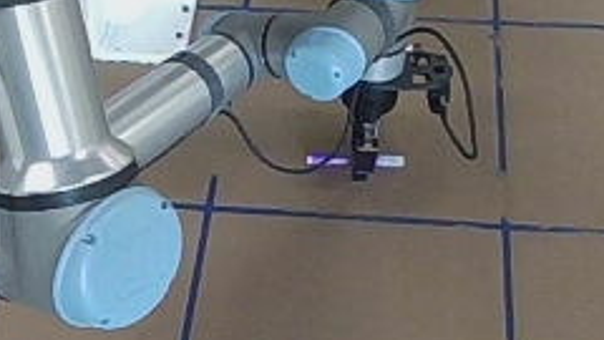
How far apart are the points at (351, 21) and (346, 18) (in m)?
0.006
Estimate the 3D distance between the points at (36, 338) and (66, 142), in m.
0.51
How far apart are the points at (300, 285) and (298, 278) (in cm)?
1.1
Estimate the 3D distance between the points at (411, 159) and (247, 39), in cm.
35.0
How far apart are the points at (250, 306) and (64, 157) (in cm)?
49.7
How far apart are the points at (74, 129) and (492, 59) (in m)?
0.86
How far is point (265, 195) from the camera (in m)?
1.27
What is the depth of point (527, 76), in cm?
139.8
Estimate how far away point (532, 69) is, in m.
1.41
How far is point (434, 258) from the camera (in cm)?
121.0
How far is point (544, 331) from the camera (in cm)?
114.6
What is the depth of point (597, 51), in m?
1.44
